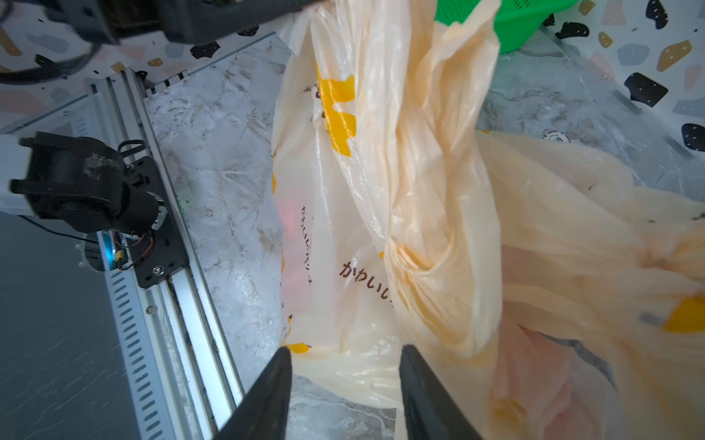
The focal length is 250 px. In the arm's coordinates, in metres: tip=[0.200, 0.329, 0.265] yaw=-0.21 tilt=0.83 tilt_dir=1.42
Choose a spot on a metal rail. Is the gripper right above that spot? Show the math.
Metal rail: at (172, 192)
Where the gripper would land: (359, 331)
Offset right in the picture ≈ -0.307 m
Offset up in the picture ≈ 0.193 m
Picture right, in the arm's axes = (cos(yaw), sin(yaw)) = (cos(-0.21), sin(-0.21)) = (0.978, -0.208)
Picture up, in the arm's axes = (-sin(yaw), cos(yaw)) = (0.208, 0.978)
Move = offset right * picture right + offset up * picture up = -0.307 * (0.978, -0.208) + 0.193 * (0.208, 0.978) = (-0.260, 0.253) m
Target = tip + move = (0.200, 0.329) + (-0.260, 0.253) = (-0.060, 0.582) m
Length of the move = sqrt((-0.260)^2 + 0.253^2) = 0.363 m
Lined up (within 0.02 m)? 0.363 >= 0.02, so no
